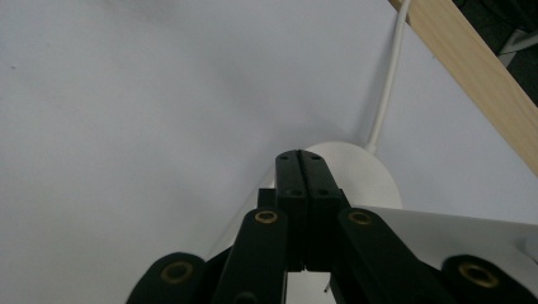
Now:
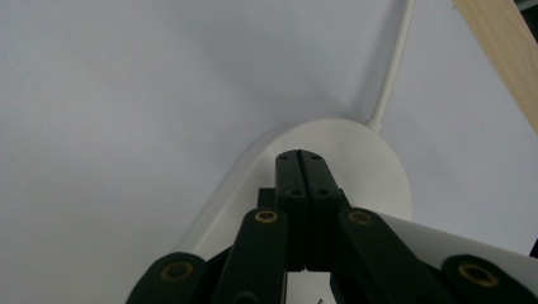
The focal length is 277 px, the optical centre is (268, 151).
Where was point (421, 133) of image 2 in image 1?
[413, 156]
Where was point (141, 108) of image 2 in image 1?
[192, 134]
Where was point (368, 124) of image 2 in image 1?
[365, 147]
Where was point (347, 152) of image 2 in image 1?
[346, 168]
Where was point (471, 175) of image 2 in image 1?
[461, 193]
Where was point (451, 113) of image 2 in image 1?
[438, 140]
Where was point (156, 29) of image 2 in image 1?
[205, 79]
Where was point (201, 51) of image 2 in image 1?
[235, 93]
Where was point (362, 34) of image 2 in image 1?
[358, 79]
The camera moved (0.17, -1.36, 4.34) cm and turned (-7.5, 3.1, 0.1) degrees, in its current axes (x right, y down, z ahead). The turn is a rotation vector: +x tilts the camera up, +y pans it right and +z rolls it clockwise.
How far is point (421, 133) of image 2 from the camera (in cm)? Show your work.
In image 1: (413, 156)
Lens distortion: small
With the camera's turn undone = (413, 156) rotated by (7.5, -3.1, -0.1) degrees = (395, 120)
Disparity in x = 395 − 421 = -26 px
Pixels from centre = 395 − 268 = 127 px
Depth = (focal length × move right − pixels from centre × move ahead) ÷ disparity = (277 × 0.17 − 127 × 4.34) ÷ (-26) = (47.09 − 551.18) ÷ (-26) = -504.09 ÷ (-26) = 19.4 cm
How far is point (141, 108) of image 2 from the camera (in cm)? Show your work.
In image 1: (192, 134)
Lens distortion: small
With the camera's turn undone = (192, 134) rotated by (7.5, -3.1, -0.1) degrees = (174, 97)
Disparity in x = 174 − 141 = 33 px
Pixels from centre = 174 − 268 = -94 px
Depth = (focal length × move right − pixels from centre × move ahead) ÷ disparity = (277 × 0.17 − (-94) × 4.34) ÷ 33 = (47.09 − (-407.96)) ÷ 33 = 455.05 ÷ 33 = 13.8 cm
